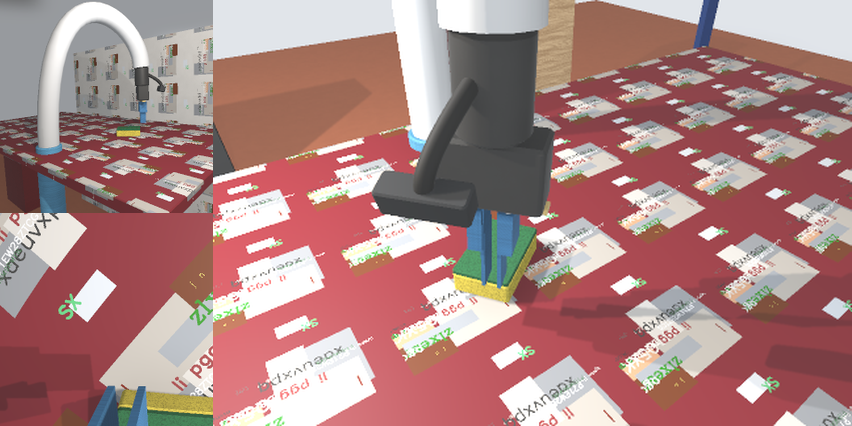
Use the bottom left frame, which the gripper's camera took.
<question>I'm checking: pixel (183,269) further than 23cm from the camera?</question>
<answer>No</answer>
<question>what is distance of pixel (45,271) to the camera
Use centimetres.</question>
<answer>Pixel (45,271) sits about 18.9cm away.</answer>
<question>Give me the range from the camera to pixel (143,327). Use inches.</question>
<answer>Estimated at 7.2in.</answer>
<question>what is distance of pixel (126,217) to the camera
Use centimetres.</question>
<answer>That's 17.2cm.</answer>
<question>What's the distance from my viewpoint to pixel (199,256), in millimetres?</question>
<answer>Close to 168mm.</answer>
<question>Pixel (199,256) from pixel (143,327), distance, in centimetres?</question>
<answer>~5.6cm</answer>
